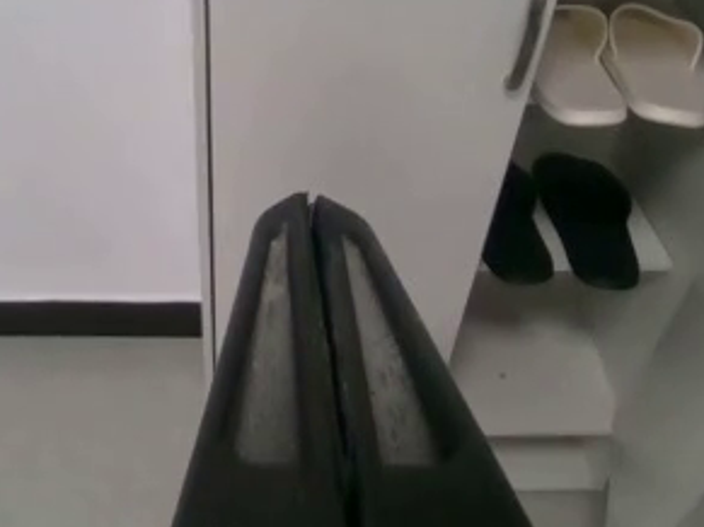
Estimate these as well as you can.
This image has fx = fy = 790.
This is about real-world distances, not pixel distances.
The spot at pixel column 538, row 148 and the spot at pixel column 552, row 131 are 30 mm apart.
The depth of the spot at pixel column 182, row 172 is 1021 mm.
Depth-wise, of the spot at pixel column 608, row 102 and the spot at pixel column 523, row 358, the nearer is the spot at pixel column 608, row 102.
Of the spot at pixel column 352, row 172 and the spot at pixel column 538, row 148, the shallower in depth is the spot at pixel column 352, row 172.
